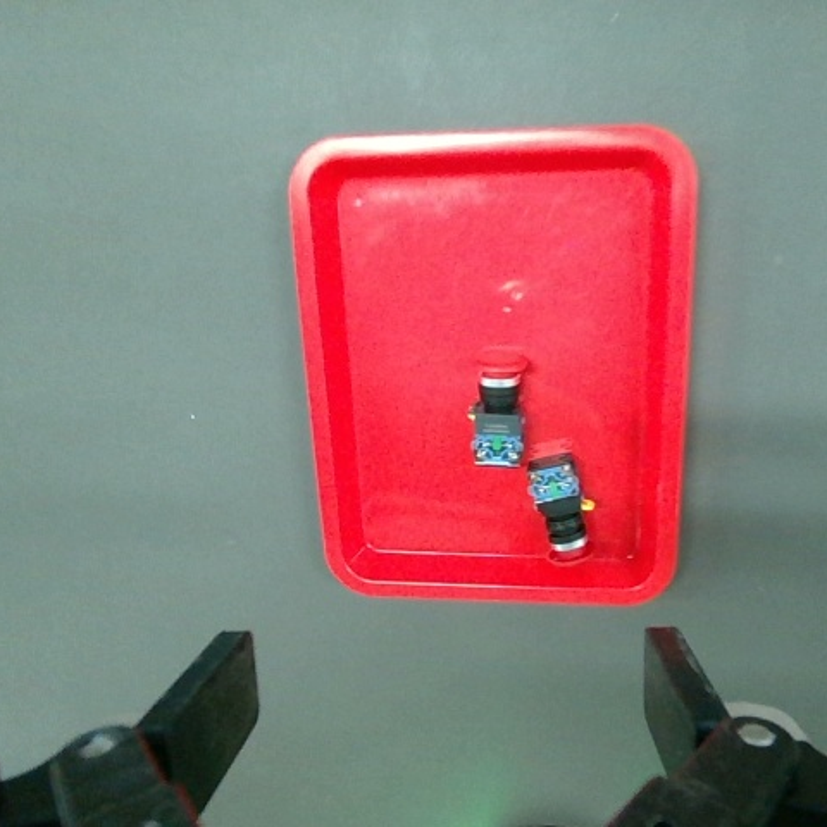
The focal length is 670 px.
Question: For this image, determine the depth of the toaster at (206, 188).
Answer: No toaster in view

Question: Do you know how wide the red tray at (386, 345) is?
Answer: Approximately 0.270 m

